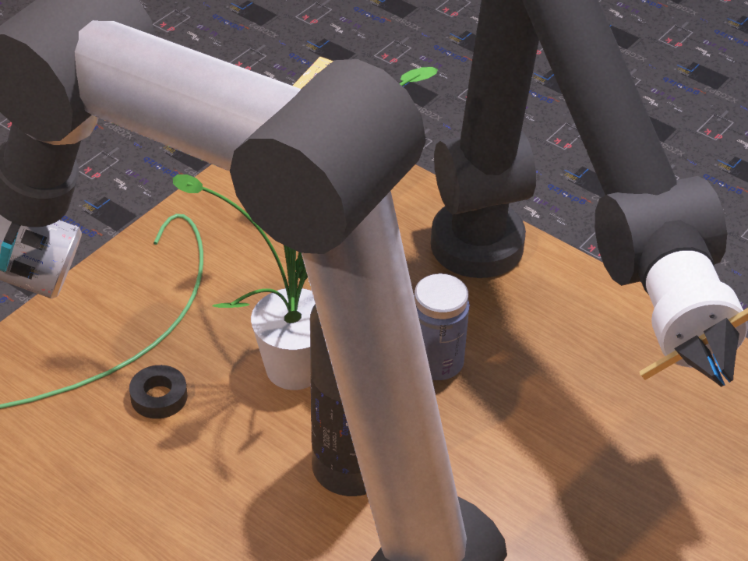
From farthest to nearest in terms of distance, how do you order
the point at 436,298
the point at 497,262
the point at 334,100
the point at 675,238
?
1. the point at 497,262
2. the point at 436,298
3. the point at 675,238
4. the point at 334,100

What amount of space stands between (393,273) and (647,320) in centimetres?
72.4

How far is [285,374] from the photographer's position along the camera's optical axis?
169.3 centimetres

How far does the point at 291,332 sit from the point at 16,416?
32.4 cm

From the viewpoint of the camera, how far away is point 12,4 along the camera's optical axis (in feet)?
10.898

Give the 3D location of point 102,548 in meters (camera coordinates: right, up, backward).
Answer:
(-0.282, -0.278, -1.562)

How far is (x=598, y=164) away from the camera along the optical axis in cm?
145.7

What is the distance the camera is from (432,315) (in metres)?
1.656

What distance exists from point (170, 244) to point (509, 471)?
1.754ft

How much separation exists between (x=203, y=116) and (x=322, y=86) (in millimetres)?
97

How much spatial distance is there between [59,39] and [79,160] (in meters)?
1.793

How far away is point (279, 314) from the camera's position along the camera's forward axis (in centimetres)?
168.6

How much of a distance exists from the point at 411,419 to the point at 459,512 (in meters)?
0.150

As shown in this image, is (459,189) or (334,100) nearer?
(334,100)

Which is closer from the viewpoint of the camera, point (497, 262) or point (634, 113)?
point (634, 113)

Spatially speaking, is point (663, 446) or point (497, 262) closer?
point (663, 446)

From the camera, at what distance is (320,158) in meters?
1.050

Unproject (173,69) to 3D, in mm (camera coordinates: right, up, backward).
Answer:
(-154, 162, -1156)

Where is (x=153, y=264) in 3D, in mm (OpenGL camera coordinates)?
(-273, 20, -1858)

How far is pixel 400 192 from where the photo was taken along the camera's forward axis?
196.0cm

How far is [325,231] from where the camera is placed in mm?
1086

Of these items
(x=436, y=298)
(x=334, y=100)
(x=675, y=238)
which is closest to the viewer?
(x=334, y=100)

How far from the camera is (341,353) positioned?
47.07 inches
